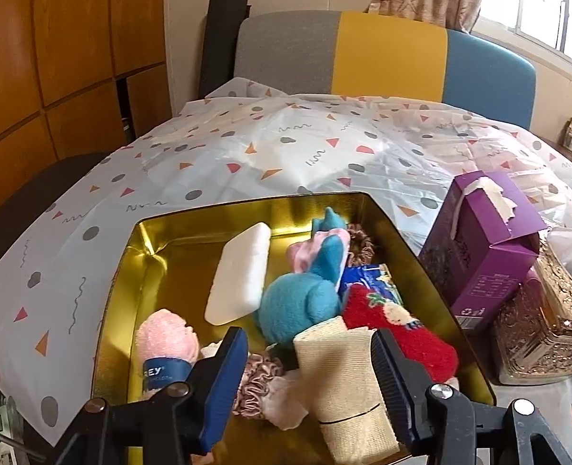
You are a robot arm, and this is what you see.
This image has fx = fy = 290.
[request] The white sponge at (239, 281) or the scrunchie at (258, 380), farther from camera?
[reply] The white sponge.
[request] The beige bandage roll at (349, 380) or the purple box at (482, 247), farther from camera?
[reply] The purple box.
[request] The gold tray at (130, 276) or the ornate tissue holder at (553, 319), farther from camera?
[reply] The gold tray.
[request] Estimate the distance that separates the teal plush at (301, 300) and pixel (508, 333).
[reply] About 19.3 centimetres.
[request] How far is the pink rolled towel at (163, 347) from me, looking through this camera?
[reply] About 19.5 centimetres.
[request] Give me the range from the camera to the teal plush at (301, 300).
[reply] About 19.7 centimetres.
